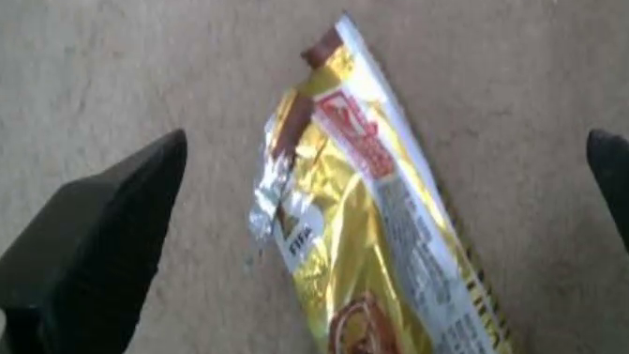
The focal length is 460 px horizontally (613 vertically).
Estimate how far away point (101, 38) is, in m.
0.192
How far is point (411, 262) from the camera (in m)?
0.166
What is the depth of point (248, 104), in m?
0.189
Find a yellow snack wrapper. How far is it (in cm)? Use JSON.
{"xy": [382, 242], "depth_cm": 15.8}
